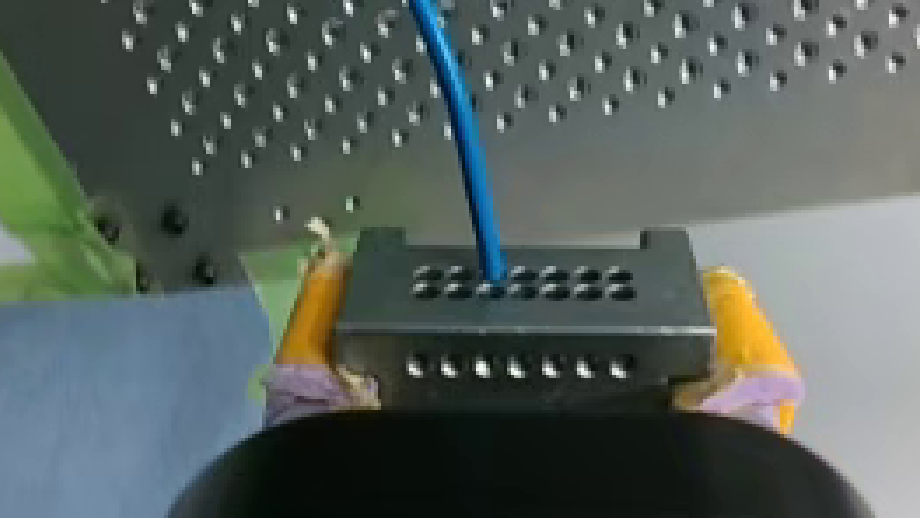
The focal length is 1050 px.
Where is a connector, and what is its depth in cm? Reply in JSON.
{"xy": [522, 309], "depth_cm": 12.6}
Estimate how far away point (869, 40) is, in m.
0.368
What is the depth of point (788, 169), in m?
0.404
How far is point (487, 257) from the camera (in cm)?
13.2
